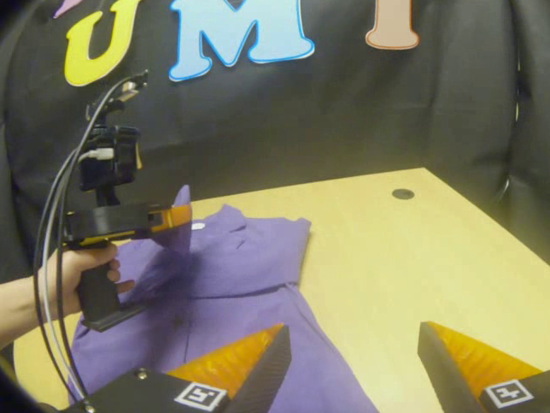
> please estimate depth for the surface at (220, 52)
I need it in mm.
534 mm.
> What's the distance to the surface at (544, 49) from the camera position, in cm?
30.3 cm.
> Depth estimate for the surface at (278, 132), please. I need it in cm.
63.8 cm.
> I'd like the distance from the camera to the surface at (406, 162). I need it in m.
0.685 m.
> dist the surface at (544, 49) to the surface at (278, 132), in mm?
730 mm.
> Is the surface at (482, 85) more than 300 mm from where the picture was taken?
Yes.
